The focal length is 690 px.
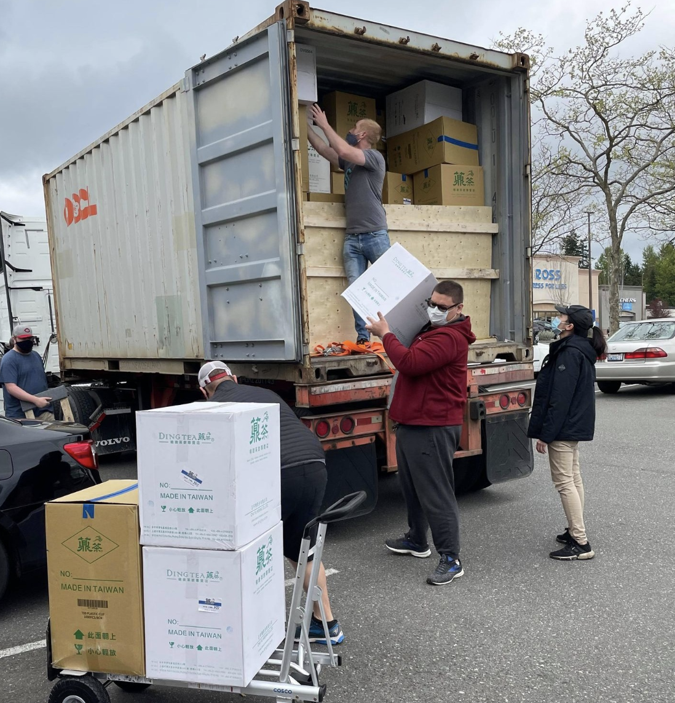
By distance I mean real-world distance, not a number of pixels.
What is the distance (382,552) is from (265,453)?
2.44 metres

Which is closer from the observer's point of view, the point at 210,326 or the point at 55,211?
the point at 210,326

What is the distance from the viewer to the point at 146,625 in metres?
2.50

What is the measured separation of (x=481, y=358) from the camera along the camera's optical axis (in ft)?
18.2

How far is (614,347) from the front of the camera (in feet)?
40.9

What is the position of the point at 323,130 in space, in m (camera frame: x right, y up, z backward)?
(-0.11, 1.74, -5.41)

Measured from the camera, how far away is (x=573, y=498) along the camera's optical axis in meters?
4.50

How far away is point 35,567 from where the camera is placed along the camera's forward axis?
3912mm

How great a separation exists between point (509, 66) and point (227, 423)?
4.42 meters

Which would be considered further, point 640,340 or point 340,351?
point 640,340

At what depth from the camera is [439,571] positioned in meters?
4.17

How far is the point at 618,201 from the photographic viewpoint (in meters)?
20.0

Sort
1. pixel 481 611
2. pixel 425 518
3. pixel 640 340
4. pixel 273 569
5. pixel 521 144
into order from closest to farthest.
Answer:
pixel 273 569
pixel 481 611
pixel 425 518
pixel 521 144
pixel 640 340

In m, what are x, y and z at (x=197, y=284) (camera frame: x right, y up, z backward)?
(-1.10, 0.53, -5.37)

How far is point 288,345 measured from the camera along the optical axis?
4.50 meters

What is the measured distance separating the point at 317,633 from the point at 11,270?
29.9 ft

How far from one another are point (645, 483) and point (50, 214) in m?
7.26

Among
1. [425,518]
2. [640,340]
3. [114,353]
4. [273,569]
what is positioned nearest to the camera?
[273,569]

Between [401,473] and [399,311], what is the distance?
105cm

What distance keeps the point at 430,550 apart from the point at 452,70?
3892mm

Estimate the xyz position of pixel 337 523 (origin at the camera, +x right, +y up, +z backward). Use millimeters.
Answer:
(-2, -1371, -5445)

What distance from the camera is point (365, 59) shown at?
550cm

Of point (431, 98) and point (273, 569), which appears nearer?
point (273, 569)
